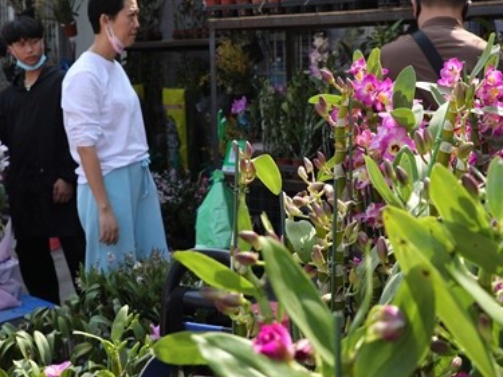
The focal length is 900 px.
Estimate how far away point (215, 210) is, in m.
4.059
